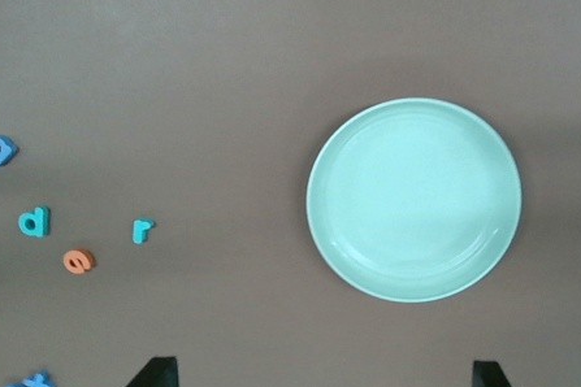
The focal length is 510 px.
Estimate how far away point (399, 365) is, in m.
0.54
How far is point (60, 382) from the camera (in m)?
0.56
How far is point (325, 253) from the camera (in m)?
0.48
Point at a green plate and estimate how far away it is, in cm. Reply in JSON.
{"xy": [413, 203], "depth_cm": 48.5}
